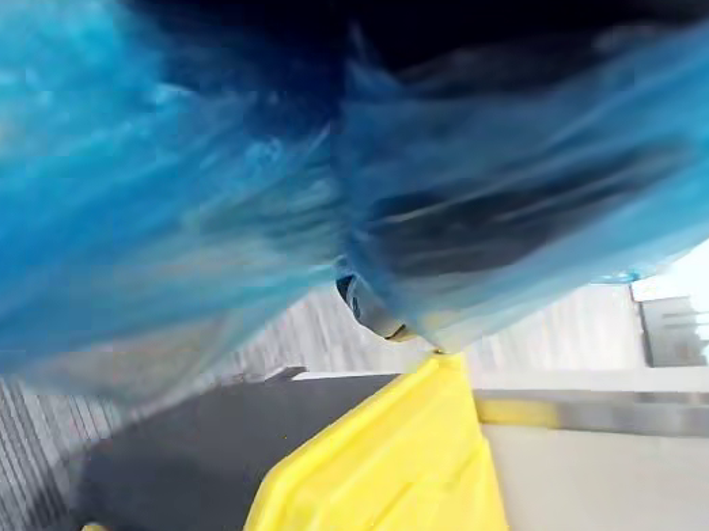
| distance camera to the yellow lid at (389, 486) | 305 mm. |
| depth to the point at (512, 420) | 487 mm. |
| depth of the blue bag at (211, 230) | 81 mm. |
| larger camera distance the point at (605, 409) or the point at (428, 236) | The point at (605, 409). |
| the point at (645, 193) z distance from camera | 58 mm. |
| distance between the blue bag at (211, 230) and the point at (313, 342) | 775 mm. |
